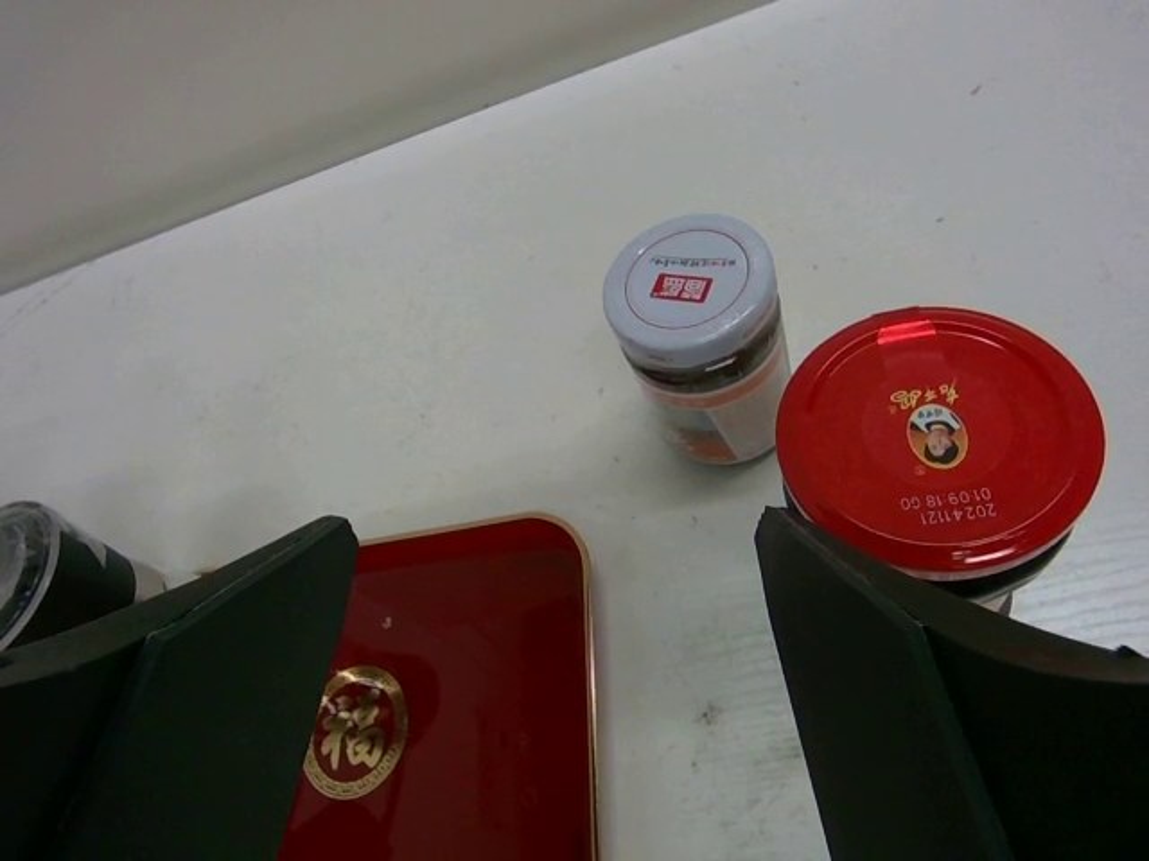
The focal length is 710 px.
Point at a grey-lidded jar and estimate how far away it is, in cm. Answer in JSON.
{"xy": [692, 305], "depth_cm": 24.3}
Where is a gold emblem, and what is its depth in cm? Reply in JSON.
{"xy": [361, 721], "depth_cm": 31.4}
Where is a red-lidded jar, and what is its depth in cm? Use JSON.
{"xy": [943, 434], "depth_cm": 15.3}
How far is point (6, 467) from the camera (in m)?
0.507
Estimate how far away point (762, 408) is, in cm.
28.0
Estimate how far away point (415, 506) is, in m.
0.362
